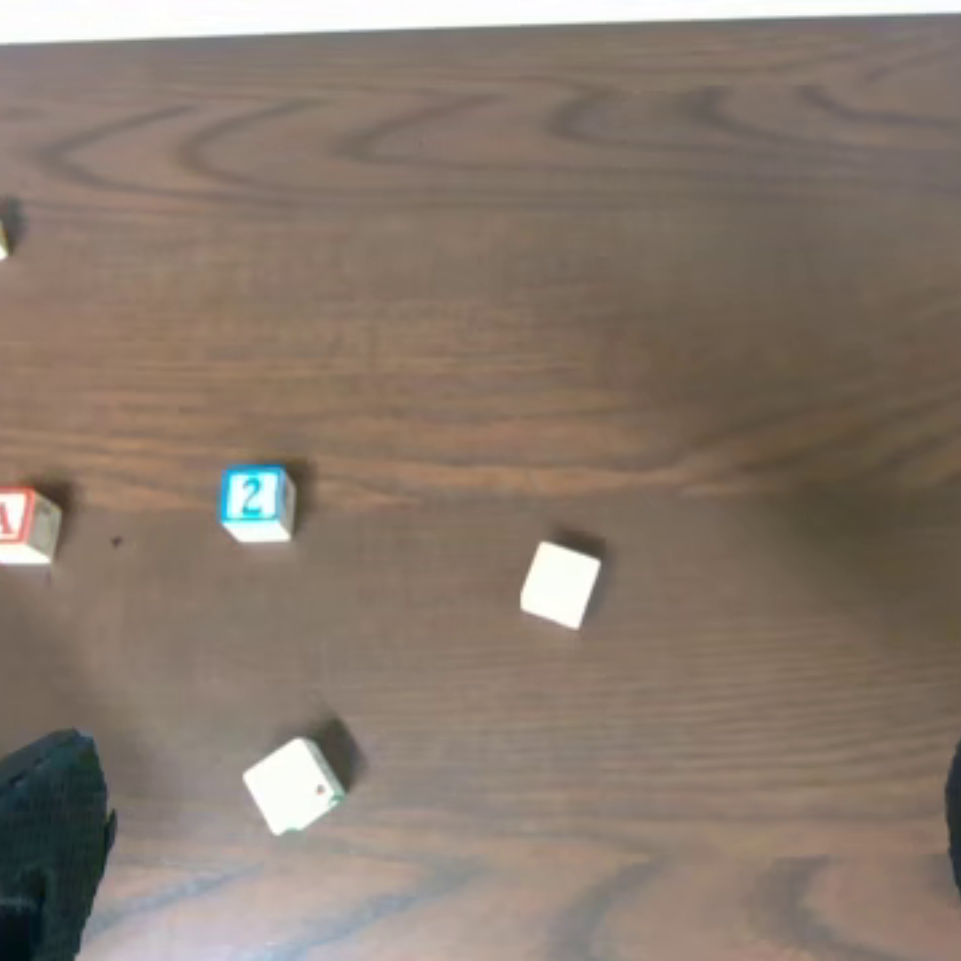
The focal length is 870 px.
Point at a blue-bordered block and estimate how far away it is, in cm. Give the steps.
Position in the image: (257, 497)
Edge pixels: (257, 465), (257, 540)
Size in the image = 540 - 465 = 75 px
True size ~ 3.8 cm
Depth = focal length * true size / size in the image = 870 * 3.8 / 75 = 44.1 cm
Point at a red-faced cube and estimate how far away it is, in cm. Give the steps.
Position in the image: (14, 516)
Edge pixels: (13, 489), (13, 564)
Size in the image = 564 - 489 = 75 px
True size ~ 3.8 cm
Depth = focal length * true size / size in the image = 870 * 3.8 / 75 = 44.1 cm
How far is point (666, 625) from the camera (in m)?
0.438
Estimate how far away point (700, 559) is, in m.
0.451
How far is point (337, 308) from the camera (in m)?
0.512
